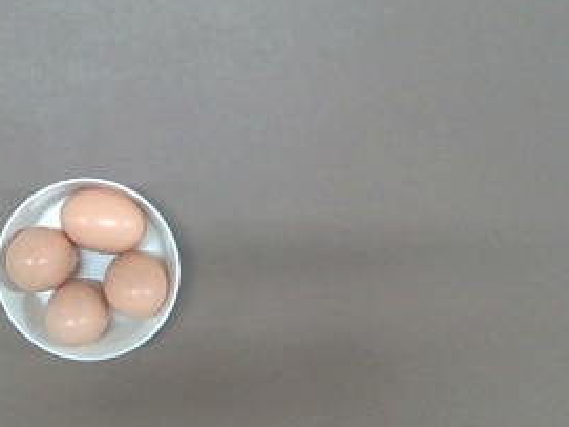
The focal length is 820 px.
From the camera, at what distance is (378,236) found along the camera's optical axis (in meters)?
0.58

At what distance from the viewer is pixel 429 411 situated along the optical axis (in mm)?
604

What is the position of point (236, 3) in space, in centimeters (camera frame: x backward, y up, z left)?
(-55.1, 14.1, 3.3)

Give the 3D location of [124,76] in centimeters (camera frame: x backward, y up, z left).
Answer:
(-54.7, 9.3, 10.9)

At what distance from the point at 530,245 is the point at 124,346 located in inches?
11.57

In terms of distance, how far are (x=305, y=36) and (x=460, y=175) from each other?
145 mm

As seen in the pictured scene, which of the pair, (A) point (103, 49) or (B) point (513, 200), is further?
(B) point (513, 200)

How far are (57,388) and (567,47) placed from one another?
42.8cm

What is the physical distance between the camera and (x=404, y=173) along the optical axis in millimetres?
580

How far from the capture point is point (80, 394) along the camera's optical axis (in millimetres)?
569

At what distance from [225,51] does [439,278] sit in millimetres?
220

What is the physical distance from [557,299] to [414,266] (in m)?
0.11

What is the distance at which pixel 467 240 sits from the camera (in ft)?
1.94

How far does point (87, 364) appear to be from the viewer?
1.861 feet

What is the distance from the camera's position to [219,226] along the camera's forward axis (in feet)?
1.86

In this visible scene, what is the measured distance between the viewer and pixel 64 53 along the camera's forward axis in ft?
1.77

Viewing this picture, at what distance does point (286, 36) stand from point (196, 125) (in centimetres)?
8.5

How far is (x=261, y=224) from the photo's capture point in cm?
57.1

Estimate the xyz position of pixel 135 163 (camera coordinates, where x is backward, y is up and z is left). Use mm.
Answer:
(-554, 35, 103)
